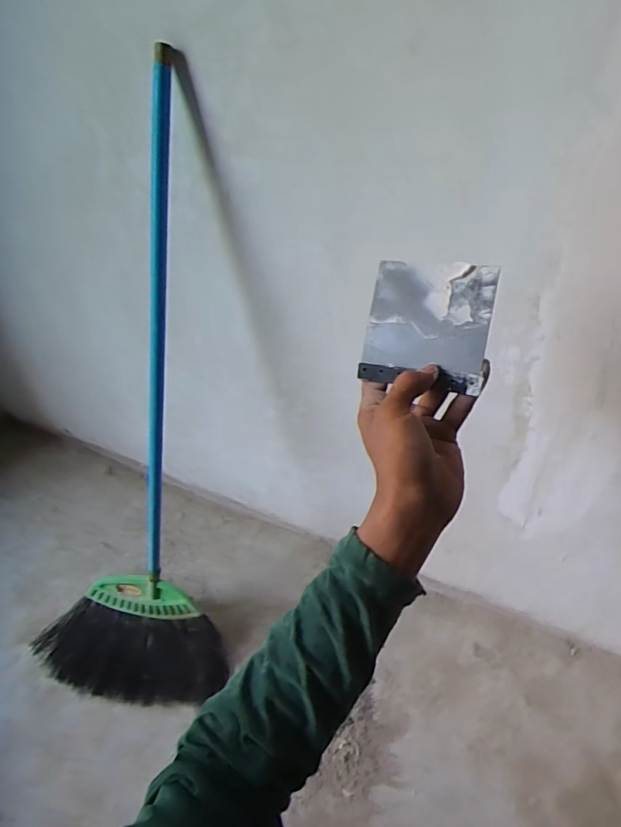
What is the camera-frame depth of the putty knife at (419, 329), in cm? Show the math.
Edge pixels: (471, 264), (451, 393)
Physical size parallel to the image plane ≈ 10.6 cm
Size in the image = √((471 - 451)² + (393 - 264)²) = 131 px
Focal length ≈ 460 px
Depth = focal length · physical size / size in the image = 460 · 10.6 / 131 = 37.2 cm
